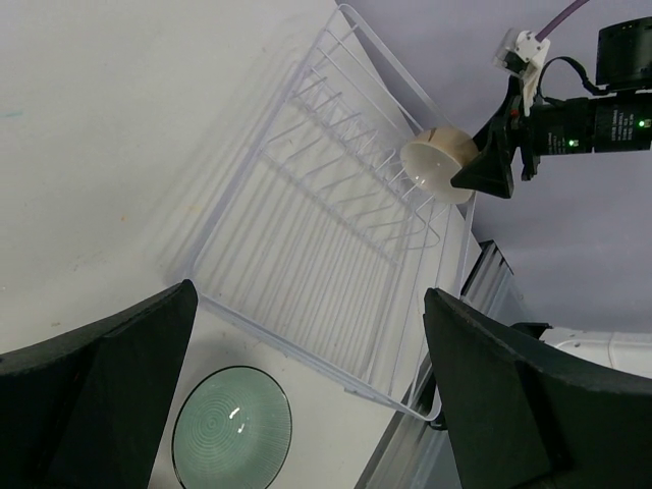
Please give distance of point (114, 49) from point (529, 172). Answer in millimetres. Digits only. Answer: 466
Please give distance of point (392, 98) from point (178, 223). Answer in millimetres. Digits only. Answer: 464
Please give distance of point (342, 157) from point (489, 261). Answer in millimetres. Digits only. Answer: 394
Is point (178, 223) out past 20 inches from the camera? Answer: no
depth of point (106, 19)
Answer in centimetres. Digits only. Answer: 40.3
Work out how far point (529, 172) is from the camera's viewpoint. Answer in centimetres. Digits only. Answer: 45.5
